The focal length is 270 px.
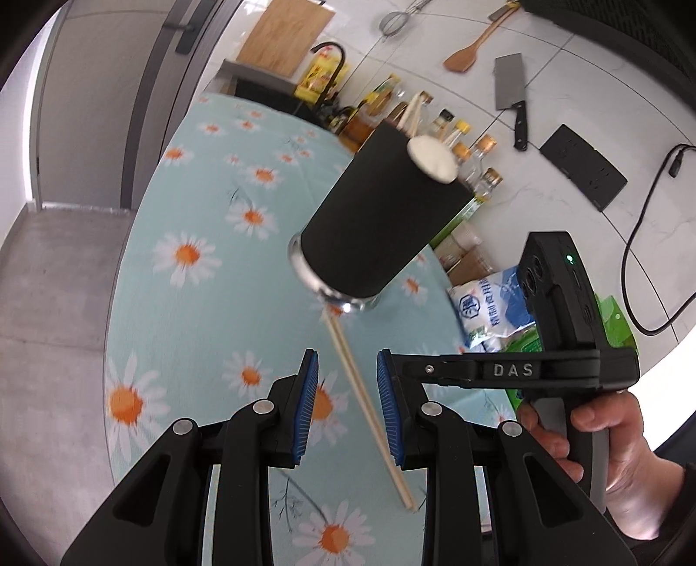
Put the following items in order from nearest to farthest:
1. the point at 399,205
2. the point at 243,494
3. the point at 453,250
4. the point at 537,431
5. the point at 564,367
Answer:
the point at 243,494 → the point at 564,367 → the point at 537,431 → the point at 399,205 → the point at 453,250

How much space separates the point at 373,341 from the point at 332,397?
82 mm

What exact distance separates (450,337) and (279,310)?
24.4 cm

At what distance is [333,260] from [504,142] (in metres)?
0.481

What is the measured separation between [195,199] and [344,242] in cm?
16.9

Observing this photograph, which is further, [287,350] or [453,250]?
[453,250]

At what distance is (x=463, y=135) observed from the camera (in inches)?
18.54

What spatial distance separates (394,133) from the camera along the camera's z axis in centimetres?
17.7

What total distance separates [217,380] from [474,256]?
0.421 metres

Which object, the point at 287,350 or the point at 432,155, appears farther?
the point at 287,350

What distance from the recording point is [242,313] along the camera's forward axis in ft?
0.655

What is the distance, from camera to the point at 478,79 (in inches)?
18.08

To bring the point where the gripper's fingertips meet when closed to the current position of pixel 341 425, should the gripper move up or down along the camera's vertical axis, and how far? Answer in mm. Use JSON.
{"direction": "down", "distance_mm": 67}

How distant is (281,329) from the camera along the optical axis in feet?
0.697

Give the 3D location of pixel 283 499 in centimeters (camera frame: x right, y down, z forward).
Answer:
(-4.1, 13.0, 12.7)

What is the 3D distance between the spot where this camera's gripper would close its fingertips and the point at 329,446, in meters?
0.087

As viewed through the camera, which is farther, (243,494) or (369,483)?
(369,483)

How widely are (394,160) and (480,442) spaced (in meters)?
0.186

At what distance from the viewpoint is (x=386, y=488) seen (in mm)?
167

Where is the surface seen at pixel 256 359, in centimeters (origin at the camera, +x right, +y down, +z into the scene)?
(-6.8, 5.0, 18.3)

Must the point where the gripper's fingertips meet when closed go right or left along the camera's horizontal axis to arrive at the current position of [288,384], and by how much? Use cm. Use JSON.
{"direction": "left", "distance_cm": 2.2}

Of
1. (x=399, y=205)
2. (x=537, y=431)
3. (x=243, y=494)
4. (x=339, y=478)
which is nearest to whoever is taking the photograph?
(x=243, y=494)

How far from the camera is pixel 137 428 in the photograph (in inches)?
4.09

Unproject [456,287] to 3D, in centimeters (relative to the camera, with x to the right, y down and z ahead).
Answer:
(17.7, -0.6, 42.3)

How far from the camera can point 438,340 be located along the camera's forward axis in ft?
1.093

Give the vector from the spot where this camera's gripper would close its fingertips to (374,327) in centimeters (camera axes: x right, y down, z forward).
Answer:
(2.6, 0.3, 14.8)

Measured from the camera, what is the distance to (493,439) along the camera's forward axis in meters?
0.066
